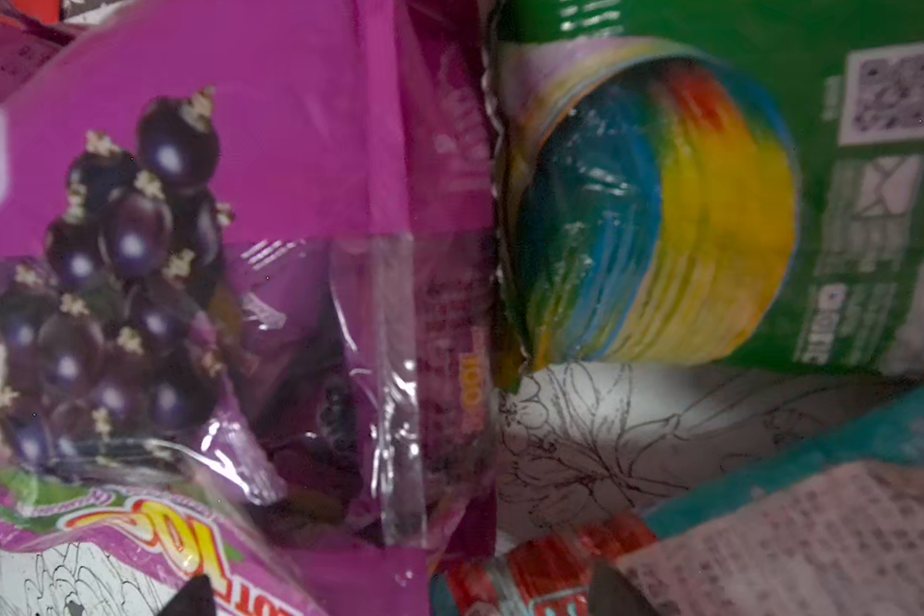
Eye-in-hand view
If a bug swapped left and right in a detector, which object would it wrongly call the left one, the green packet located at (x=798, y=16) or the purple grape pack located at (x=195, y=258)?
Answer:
the green packet
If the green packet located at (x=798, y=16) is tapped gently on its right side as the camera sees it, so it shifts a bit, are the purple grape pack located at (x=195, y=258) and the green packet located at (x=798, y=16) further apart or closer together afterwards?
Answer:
closer together
